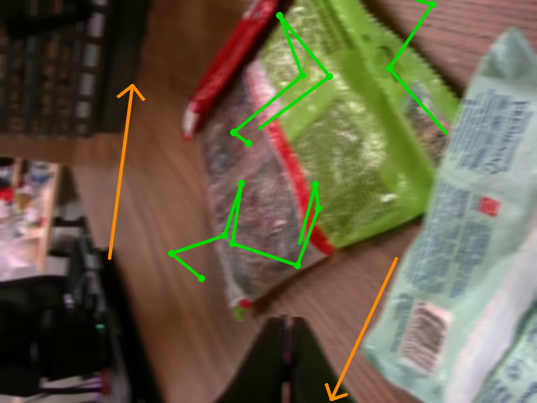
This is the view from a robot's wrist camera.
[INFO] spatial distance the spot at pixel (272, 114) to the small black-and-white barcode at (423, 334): 5.1 inches
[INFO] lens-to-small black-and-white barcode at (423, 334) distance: 4.7 inches
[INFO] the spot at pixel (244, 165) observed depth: 8.4 inches
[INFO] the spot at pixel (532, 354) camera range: 3.6 inches
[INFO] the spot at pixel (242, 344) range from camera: 9.8 inches
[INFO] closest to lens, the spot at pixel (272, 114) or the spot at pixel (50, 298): the spot at pixel (272, 114)
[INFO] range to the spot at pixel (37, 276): 92.3 inches
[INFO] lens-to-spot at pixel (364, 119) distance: 6.2 inches
